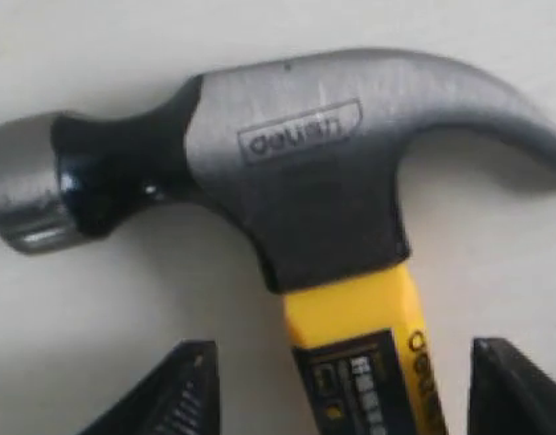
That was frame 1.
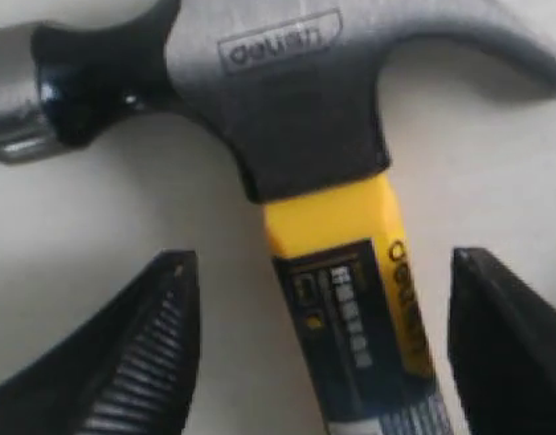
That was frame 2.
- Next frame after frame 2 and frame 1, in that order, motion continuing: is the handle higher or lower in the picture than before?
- lower
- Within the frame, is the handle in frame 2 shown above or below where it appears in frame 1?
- above
